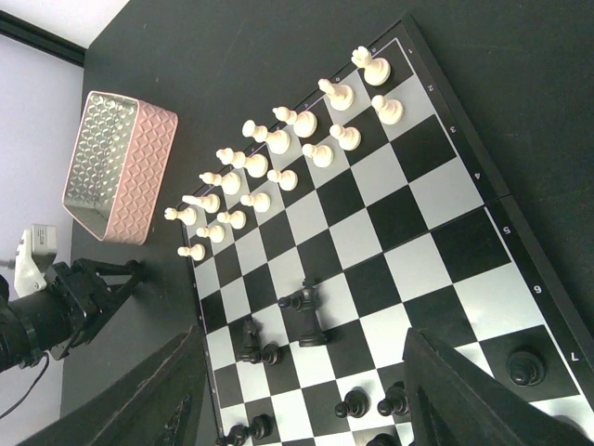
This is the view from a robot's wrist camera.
(1) Tell me the sideways distance I'd have to cover to line up with the small black pawn at (355, 404).
(A) 3.4 cm to the left
(B) 3.4 cm to the right
Solution: B
(2) Is the gripper's aim off the board at (409, 234) by no more than 3 cm?
(A) Yes
(B) No
Solution: B
(3) Estimate the camera's range to the board at (409, 234).
(A) 39.7 cm
(B) 11.9 cm
(C) 21.8 cm
Solution: C
